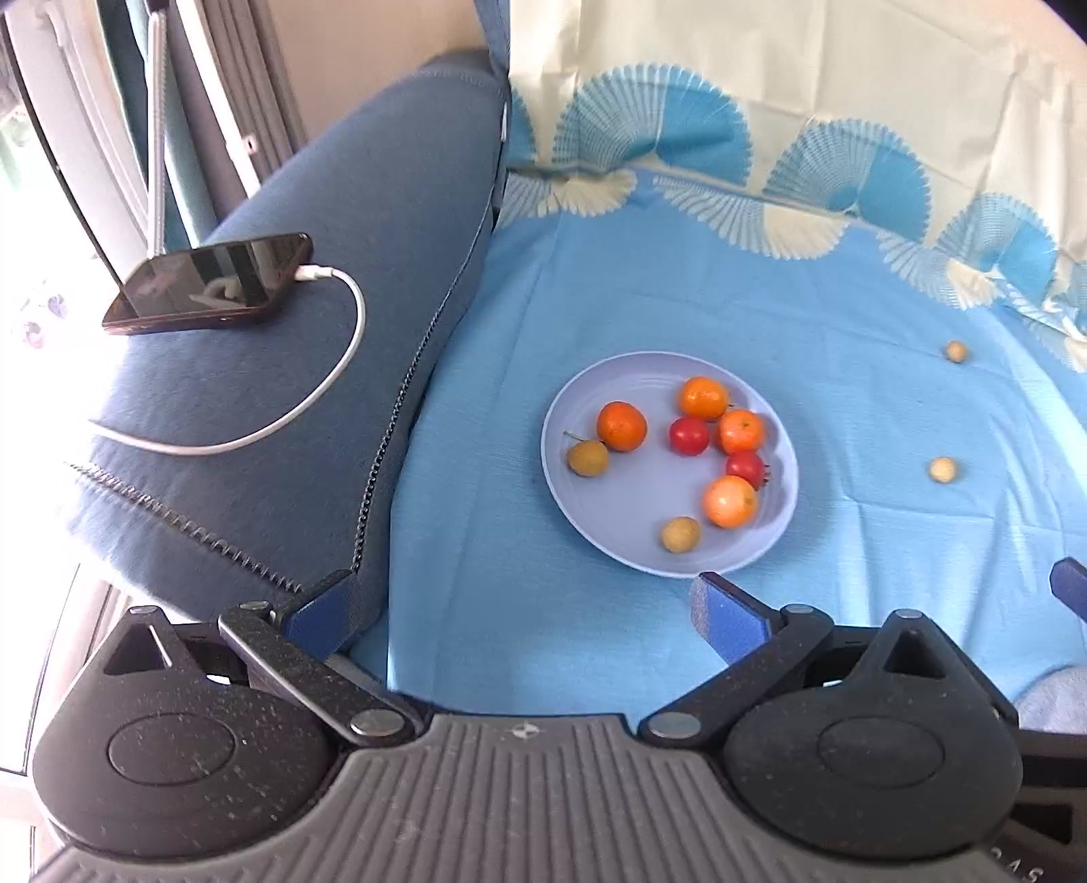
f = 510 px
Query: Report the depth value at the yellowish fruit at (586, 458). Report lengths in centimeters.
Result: I'd say 35.1 centimeters.
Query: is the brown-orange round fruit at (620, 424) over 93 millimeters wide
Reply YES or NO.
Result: NO
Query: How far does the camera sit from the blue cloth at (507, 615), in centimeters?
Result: Its depth is about 31.1 centimeters.
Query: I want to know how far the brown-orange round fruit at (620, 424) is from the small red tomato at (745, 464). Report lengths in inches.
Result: Around 3.8 inches.
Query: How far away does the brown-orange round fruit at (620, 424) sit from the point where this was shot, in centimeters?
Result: I'd say 35.7 centimeters.
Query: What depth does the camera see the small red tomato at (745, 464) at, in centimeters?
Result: It's about 34.3 centimeters away.
